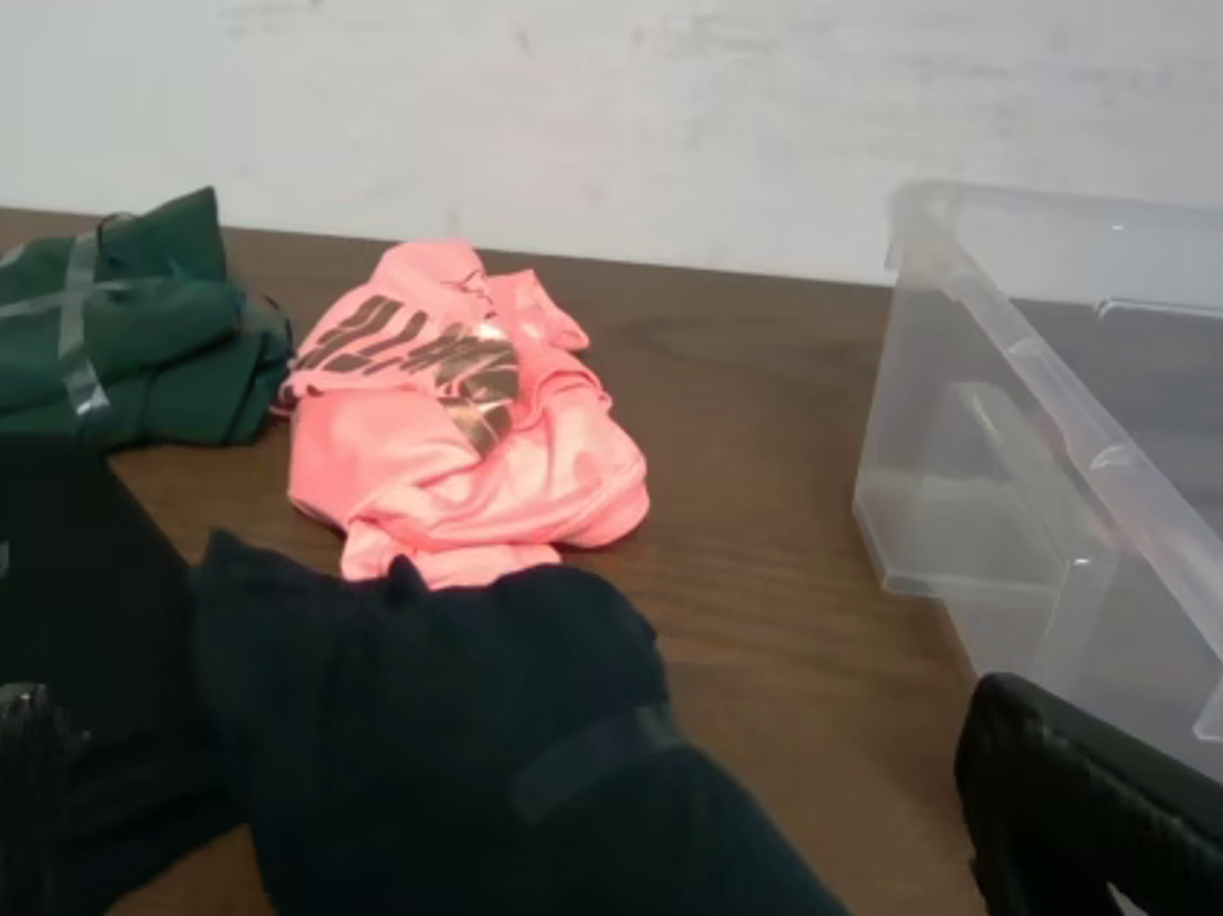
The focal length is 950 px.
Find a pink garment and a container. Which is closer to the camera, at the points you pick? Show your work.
Pink garment: pixel (470, 465), depth ≈ 34.3 cm
Container: pixel (1134, 366), depth ≈ 38.2 cm
Comparison: 34.3 < 38.2
Closer to the camera: pink garment
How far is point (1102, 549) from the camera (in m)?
0.217
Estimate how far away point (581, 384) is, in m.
0.395
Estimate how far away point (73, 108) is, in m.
0.577
